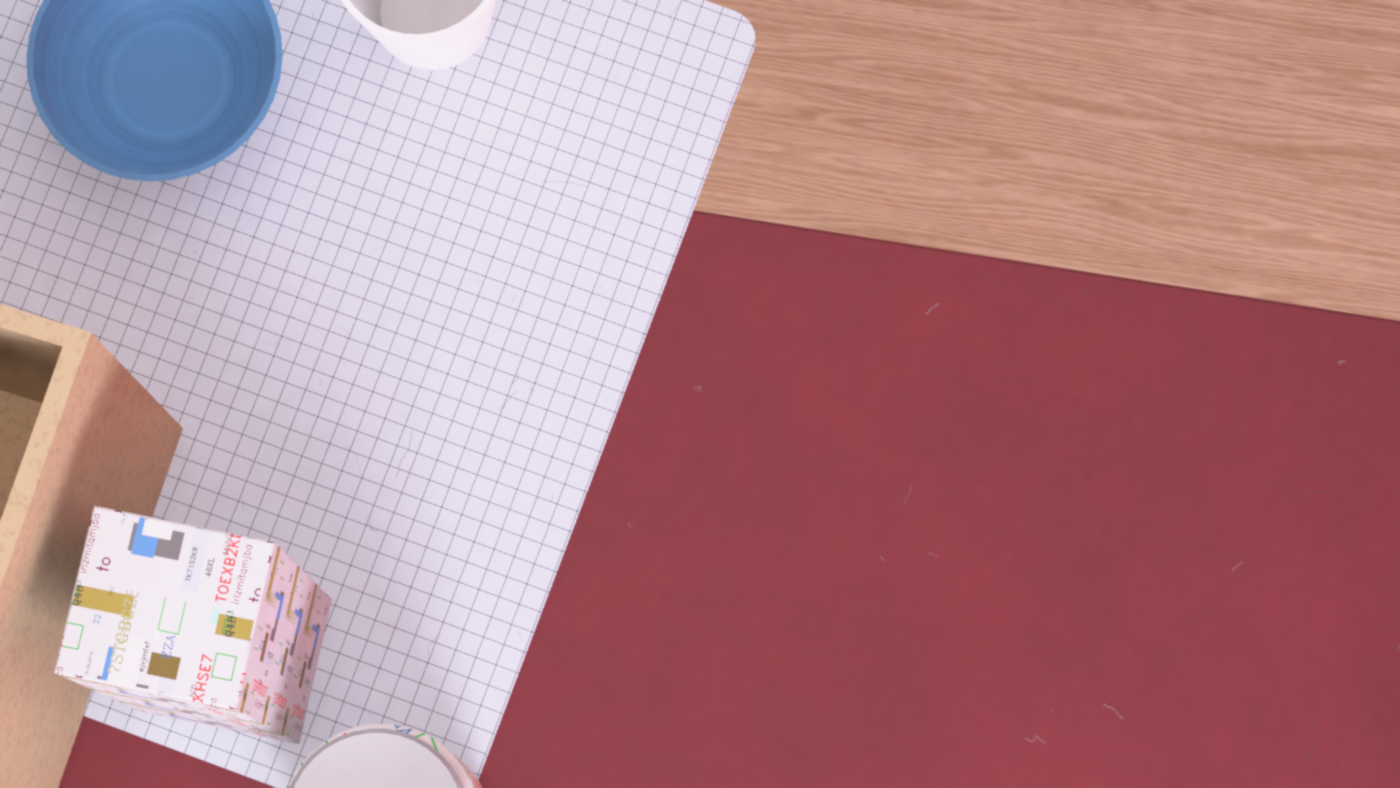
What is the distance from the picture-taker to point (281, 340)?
1.418 meters

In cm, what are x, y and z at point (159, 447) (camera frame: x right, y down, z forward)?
(-24.2, 2.4, 137.4)

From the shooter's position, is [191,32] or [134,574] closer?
[134,574]

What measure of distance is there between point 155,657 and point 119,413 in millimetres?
131

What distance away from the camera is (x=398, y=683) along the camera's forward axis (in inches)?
54.71

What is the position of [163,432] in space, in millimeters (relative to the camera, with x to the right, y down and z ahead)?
(-240, 17, 1373)

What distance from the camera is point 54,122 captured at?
140.0 centimetres

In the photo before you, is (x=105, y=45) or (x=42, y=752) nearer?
(x=42, y=752)

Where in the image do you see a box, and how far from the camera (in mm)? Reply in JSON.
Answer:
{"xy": [194, 625], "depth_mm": 1197}

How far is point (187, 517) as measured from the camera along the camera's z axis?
1403 millimetres

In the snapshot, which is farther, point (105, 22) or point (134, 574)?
point (105, 22)

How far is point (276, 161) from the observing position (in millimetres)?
1434

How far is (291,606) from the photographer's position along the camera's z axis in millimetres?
1280

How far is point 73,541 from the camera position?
126.9 cm

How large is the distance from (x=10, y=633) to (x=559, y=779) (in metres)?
0.282

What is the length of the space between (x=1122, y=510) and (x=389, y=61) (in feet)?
1.316

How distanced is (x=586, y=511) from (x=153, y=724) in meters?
0.218

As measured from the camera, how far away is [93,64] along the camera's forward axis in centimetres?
143.4
